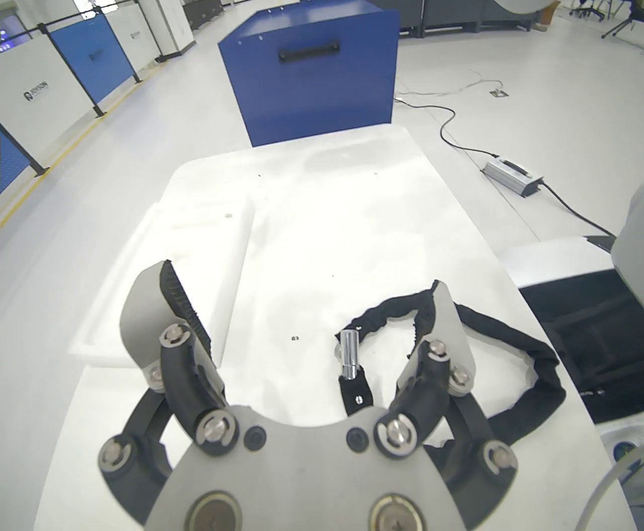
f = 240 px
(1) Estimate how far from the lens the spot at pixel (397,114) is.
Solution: 190.8 centimetres.
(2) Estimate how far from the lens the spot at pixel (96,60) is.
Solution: 318.5 centimetres.
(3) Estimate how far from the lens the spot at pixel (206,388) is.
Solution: 7.4 centimetres.
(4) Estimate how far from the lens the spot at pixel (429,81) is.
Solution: 221.7 centimetres.
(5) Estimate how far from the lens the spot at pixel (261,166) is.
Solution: 56.7 centimetres.
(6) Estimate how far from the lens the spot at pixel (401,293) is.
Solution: 32.1 centimetres.
